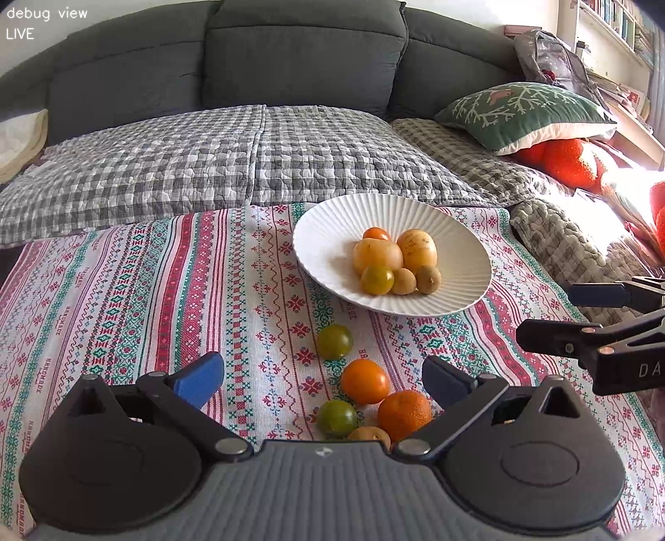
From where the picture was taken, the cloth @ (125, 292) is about 284 mm away.
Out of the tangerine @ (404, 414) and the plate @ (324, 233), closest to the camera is the tangerine.
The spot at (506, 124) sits 472 mm from the camera.
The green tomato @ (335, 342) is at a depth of 242 mm.
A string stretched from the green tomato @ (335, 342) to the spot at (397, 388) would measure 64 mm.
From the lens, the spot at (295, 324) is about 277 mm away.
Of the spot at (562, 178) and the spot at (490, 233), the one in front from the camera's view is the spot at (490, 233).
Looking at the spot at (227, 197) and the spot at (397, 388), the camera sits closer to the spot at (397, 388).
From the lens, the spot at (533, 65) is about 613 mm away.
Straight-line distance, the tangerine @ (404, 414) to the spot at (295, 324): 129 mm.
